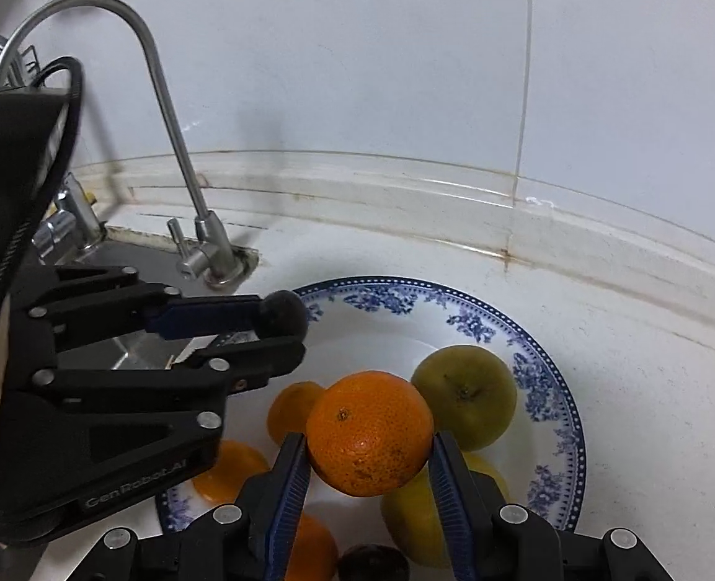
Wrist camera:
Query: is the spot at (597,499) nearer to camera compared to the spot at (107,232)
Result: yes
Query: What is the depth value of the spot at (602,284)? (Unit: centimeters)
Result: Roughly 25.0 centimetres.
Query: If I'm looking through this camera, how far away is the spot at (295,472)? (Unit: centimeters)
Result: It's roughly 9.4 centimetres from the lens.
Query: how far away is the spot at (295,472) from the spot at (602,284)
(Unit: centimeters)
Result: It's about 26.3 centimetres.
